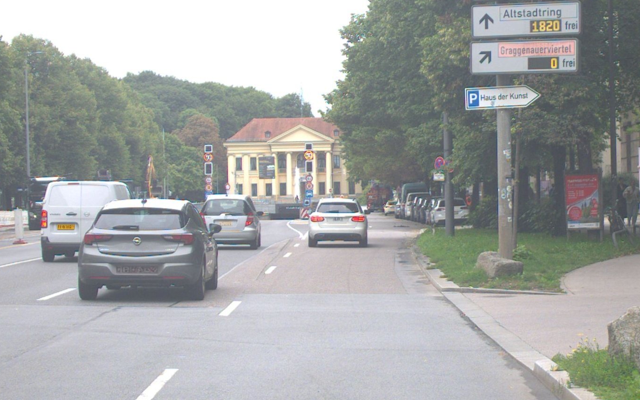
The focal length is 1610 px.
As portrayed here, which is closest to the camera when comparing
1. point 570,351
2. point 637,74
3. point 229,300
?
point 570,351

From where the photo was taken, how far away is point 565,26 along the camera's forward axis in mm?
25397

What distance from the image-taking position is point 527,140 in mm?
33837

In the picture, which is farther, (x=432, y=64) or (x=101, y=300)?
(x=432, y=64)

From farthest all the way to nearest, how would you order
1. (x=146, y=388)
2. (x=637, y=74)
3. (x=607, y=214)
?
(x=637, y=74), (x=607, y=214), (x=146, y=388)

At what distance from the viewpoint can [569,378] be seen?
1256 centimetres

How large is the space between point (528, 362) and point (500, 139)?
818 inches

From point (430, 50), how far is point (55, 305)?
21.2 meters

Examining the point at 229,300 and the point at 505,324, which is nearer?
the point at 505,324

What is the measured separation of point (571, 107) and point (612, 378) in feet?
61.6

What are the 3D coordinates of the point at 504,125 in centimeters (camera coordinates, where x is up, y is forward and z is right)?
(162, 3523, 404)

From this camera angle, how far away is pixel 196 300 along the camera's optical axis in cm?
2420

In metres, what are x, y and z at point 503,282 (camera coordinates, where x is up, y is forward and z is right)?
(-1.28, 25.09, 2.86)

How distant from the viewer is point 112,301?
24020mm

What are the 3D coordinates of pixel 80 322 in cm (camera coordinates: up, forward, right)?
(-149, 1980, -295)

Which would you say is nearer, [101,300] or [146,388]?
[146,388]

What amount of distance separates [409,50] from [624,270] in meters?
15.5

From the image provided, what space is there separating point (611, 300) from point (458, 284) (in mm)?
4434

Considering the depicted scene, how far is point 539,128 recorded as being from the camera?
2951 cm

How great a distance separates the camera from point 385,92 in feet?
172

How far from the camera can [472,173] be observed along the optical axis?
4017 centimetres

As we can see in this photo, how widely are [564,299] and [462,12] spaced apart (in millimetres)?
19215

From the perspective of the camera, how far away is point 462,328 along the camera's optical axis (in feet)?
62.4
